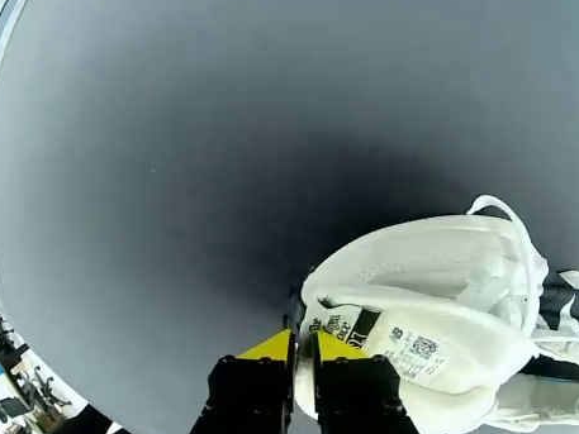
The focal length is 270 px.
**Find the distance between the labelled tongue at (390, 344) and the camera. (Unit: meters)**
Roughly 0.101 m.

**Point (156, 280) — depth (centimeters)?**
17.2 cm, roughly.

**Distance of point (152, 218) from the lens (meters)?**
Somewhere near 0.162 m.

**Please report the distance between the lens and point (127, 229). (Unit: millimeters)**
I'd estimate 168 mm.

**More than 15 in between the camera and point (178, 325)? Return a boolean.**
False

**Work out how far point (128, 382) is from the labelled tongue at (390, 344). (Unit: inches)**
My estimate is 11.0 in.

